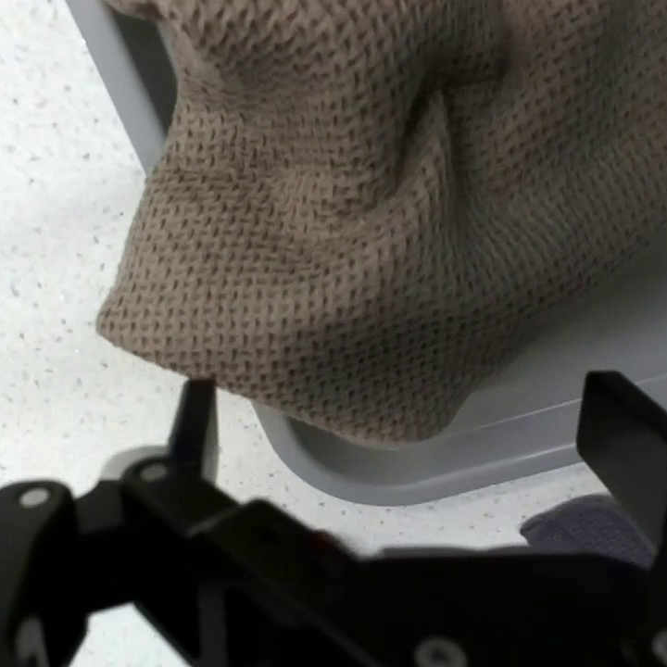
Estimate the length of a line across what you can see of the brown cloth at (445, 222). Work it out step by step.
Real span ≈ 17.2 cm
Opposite edges: (133, 222), (663, 222)
Span in the image = 663 − 133 = 530 px
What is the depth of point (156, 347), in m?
0.202
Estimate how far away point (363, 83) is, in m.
0.172
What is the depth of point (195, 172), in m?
0.212
